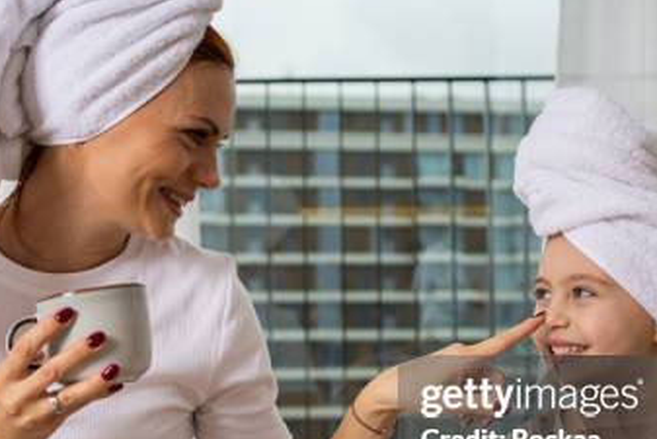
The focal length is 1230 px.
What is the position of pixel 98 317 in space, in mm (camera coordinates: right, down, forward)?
(-183, 78, 975)

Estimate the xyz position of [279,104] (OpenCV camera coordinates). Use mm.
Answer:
(-117, -275, 2964)

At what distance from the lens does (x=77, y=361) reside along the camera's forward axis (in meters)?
0.96

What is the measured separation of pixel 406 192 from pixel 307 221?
24 centimetres

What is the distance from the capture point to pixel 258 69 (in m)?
2.46

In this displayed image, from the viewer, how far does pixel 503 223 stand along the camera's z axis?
259cm

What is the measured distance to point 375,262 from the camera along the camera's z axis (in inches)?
114

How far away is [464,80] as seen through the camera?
104 inches

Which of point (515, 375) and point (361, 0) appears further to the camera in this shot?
point (361, 0)

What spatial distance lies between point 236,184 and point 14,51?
175cm

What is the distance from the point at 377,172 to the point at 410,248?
0.23 meters

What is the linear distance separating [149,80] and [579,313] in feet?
1.56

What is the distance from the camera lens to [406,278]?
284cm

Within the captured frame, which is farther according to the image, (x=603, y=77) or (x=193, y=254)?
(x=603, y=77)

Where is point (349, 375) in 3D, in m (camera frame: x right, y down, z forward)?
(0.05, 0.37, 2.90)

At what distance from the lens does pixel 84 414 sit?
1.18 metres

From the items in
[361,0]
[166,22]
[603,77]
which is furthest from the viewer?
[361,0]

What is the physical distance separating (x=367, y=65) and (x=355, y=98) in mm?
439

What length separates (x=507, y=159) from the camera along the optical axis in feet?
8.63

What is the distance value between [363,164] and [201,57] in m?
1.76

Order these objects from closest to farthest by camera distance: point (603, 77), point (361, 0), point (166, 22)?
1. point (166, 22)
2. point (603, 77)
3. point (361, 0)

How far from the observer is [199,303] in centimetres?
125

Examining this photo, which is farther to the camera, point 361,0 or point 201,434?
point 361,0
